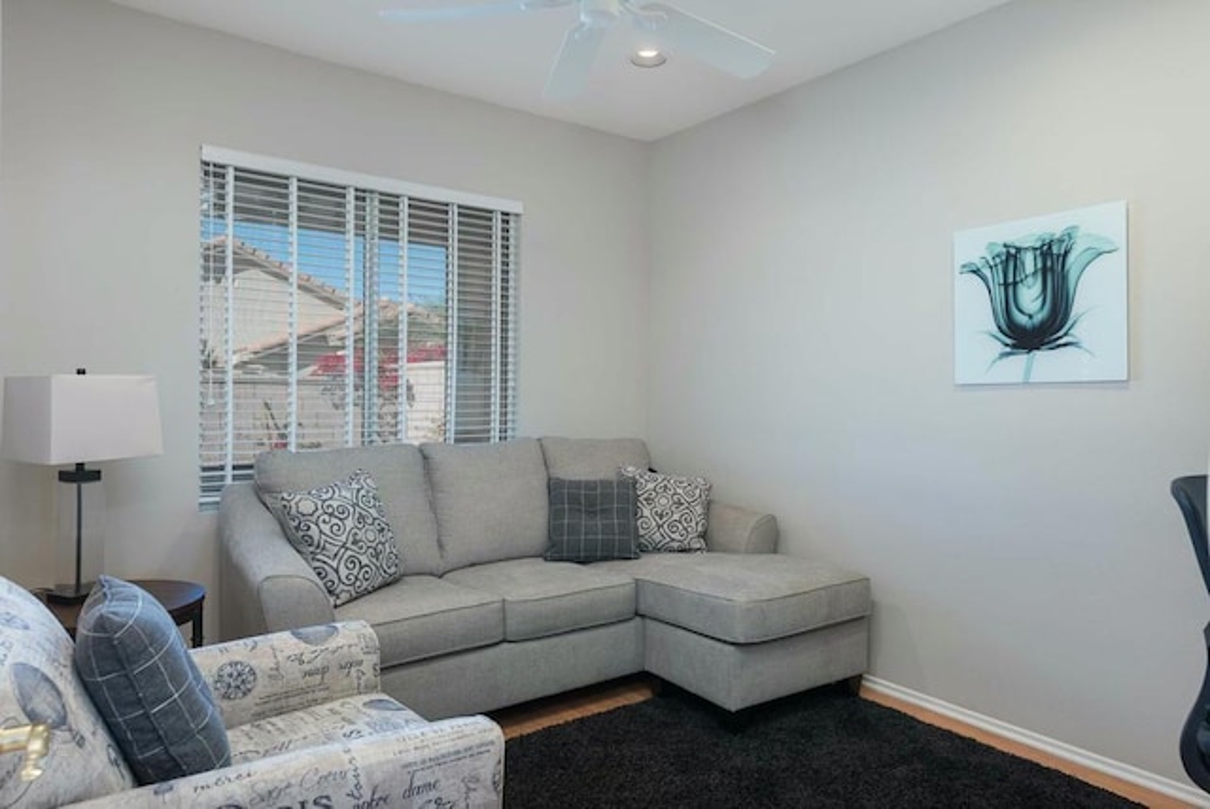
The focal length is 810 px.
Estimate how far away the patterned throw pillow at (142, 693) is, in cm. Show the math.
Edges: (101, 576), (204, 772)
Actual size ≈ 38.2 cm
Size in the image = √((204 − 101)² + (772 − 576)²) = 221 px
Depth = focal length × actual size ÷ size in the image = 810 × 38.2 ÷ 221 = 140.0 cm
